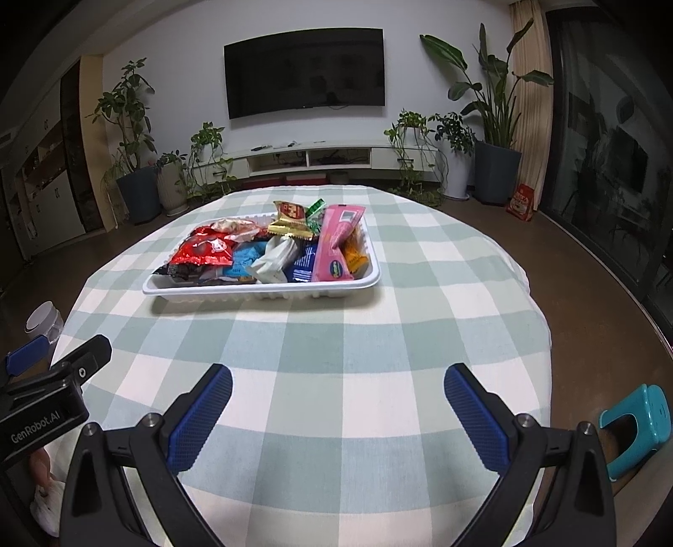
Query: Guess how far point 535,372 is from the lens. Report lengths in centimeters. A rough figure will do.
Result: Its depth is about 17 cm.
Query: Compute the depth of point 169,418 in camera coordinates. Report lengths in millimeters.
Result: Point 169,418 sits about 64 mm away.
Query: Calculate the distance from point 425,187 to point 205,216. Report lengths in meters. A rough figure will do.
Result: 1.89 m
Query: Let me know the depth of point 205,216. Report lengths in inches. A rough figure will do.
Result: 19 in from the camera.
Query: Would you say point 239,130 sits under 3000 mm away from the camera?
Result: Yep
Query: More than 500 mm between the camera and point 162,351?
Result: Nope
